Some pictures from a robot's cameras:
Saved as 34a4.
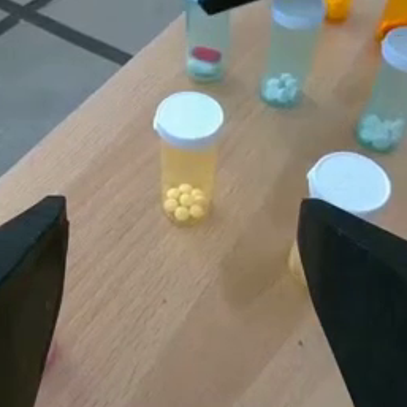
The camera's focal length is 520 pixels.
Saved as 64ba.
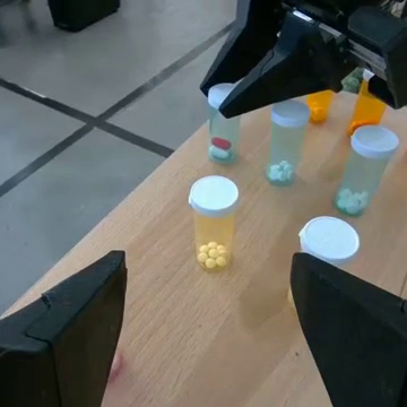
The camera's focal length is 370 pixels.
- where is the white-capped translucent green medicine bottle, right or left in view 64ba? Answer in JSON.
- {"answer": "right"}
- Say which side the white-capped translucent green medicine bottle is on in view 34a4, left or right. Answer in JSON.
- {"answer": "right"}
